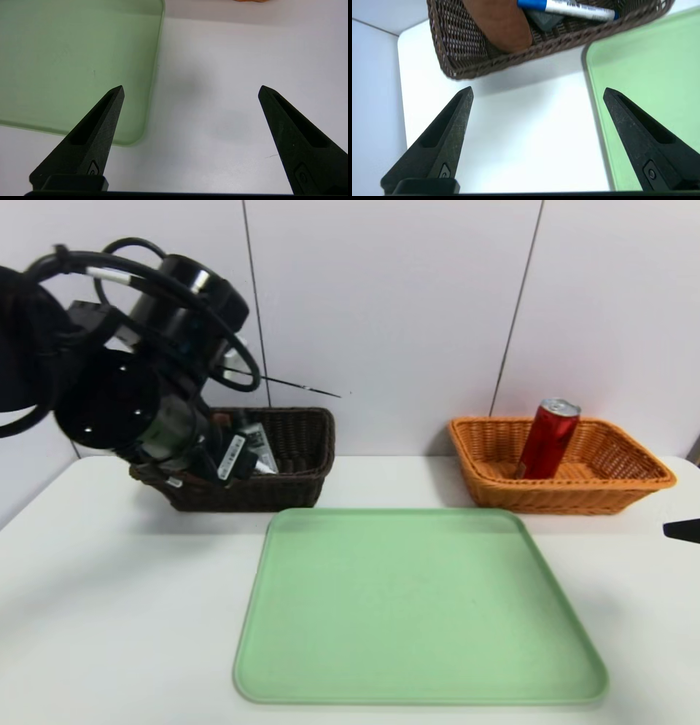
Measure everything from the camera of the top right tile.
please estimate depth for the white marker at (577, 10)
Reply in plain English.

I'd say 24.4 cm.

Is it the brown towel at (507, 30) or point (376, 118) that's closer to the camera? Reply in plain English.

The brown towel at (507, 30), by the look of it.

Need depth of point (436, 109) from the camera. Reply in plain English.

The camera is 38.8 cm from point (436, 109).

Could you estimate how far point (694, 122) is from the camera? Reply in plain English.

The depth is 23.2 cm.

